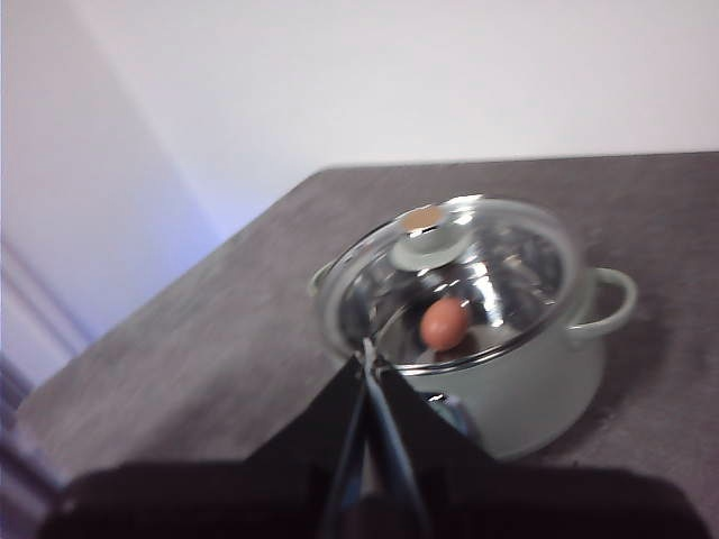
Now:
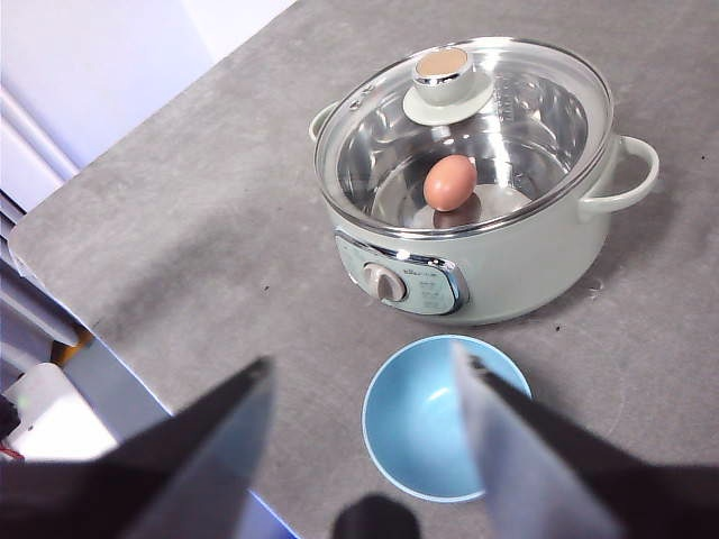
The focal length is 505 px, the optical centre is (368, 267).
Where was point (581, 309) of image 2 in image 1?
[594, 441]
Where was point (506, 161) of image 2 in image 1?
[494, 301]
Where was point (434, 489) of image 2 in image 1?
out of view
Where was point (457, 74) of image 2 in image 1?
[436, 226]
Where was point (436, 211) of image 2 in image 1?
[435, 351]
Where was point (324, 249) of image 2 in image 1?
hidden
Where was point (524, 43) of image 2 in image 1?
[494, 199]
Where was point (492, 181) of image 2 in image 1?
[485, 321]
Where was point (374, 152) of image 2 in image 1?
[374, 302]
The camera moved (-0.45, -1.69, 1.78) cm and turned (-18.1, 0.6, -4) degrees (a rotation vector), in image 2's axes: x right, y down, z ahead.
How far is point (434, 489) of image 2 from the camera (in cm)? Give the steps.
In image 1: out of view, so can't triangulate
Depth by eye ≈ 35.0 cm
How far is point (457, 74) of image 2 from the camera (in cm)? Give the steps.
In image 1: (436, 226)
Lens distortion: small
Corrected for the turn = (436, 226) rotated by (18.1, -0.6, 4) degrees = (445, 61)
Disparity in y = 61 - 74 = -13 px
Pixels from centre = 61 - 267 = -206 px
Depth = (focal length · move down - pixels from centre · move ahead) / disparity = (505 · (-1.69) - (-206) · 1.78) / (-13) = (-853.45 - (-366.68)) / (-13) = -486.77 / (-13) = 37.4 cm
